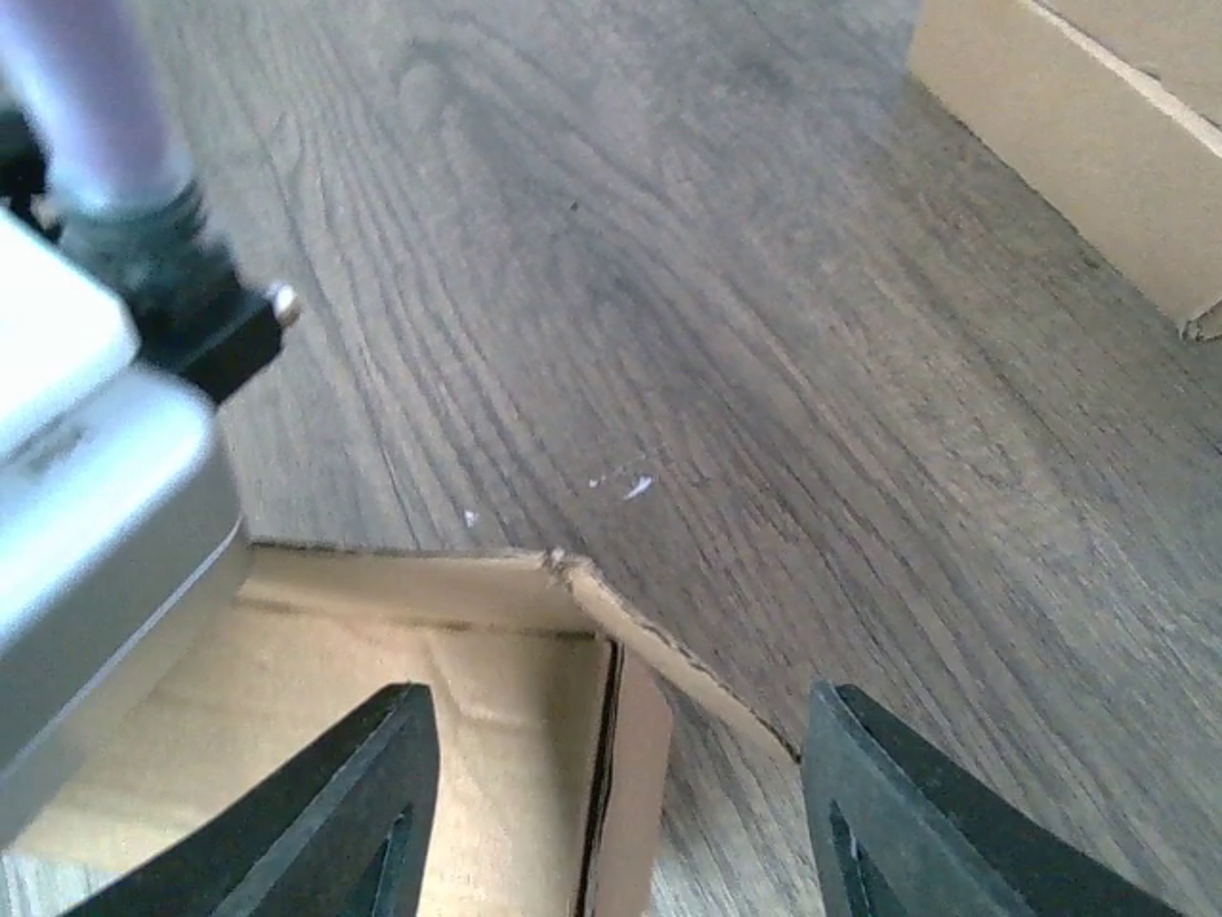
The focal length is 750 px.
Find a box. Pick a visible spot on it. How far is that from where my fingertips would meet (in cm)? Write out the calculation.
Where the fingertips would meet: at (619, 727), depth ≈ 9.5 cm
Box: at (1093, 132), depth ≈ 27.6 cm
Forward = object depth − fingertip depth = 27.6 − 9.5 = 18.1 cm
Right of the fingertips ≈ 18.0 cm
Down from the fingertips ≈ -15.6 cm
Distance = √(forward² + right² + down²) = √(18.1² + 18.0² + (-15.6)²) = 29.9 cm
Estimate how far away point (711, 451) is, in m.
0.28
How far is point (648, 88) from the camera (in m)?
0.37
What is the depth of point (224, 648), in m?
0.14
